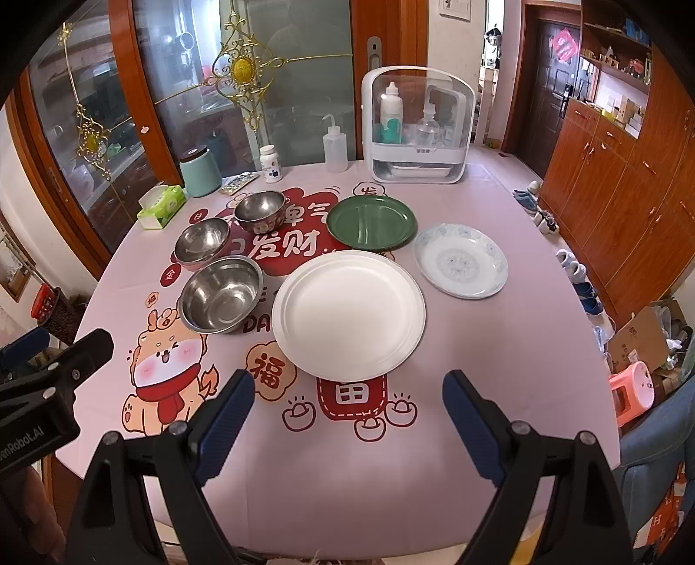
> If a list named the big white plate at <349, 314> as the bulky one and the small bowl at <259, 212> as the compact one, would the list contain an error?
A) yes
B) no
B
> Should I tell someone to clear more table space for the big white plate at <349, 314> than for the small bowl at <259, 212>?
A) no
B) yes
B
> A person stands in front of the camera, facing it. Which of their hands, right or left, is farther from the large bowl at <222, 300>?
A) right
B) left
B
